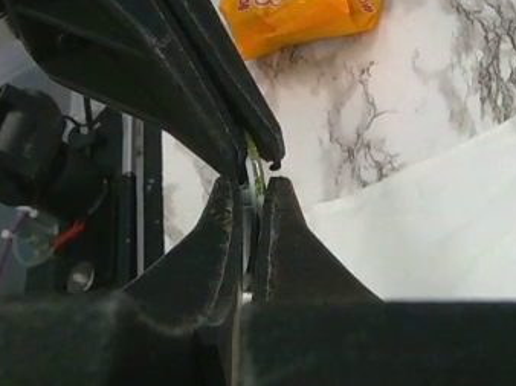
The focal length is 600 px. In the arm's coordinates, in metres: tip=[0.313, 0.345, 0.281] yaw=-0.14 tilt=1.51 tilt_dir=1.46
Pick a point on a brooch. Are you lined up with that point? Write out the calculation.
Brooch: pixel (255, 156)
Going straight down, the gripper lands at: (260, 192)
Error right in the picture ≈ 0.003 m
Error up in the picture ≈ 0.006 m
Picture right, in the arm's axes = (cos(yaw), sin(yaw)) = (cos(-0.14), sin(-0.14)) = (0.990, -0.140)
Picture up, in the arm's axes = (-sin(yaw), cos(yaw)) = (0.140, 0.990)
Move = error right × picture right + error up × picture up = 0.003 × (0.990, -0.140) + 0.006 × (0.140, 0.990) = (0.004, 0.006) m
Goal = tip + move = (0.313, 0.345) + (0.004, 0.006) = (0.317, 0.351) m
Length of the move = √(0.004² + 0.006²) = 0.007 m
Lined up (within 0.02 m)? 0.007 < 0.02, so yes
